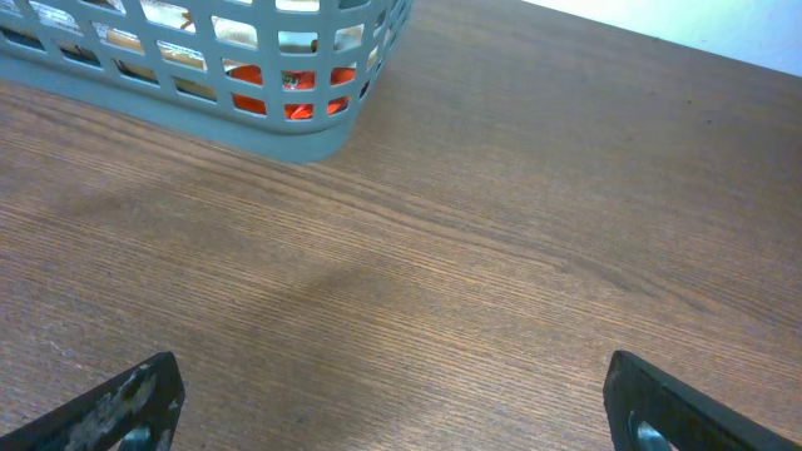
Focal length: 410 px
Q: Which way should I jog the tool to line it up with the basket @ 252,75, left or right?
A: Looks like left.
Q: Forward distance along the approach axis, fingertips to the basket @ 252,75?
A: Still 171 millimeters.
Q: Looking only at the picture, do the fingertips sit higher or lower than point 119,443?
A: In the picture, the fingertips appear higher than point 119,443.
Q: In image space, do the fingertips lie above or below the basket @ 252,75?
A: In the photo, the fingertips are below the basket @ 252,75.
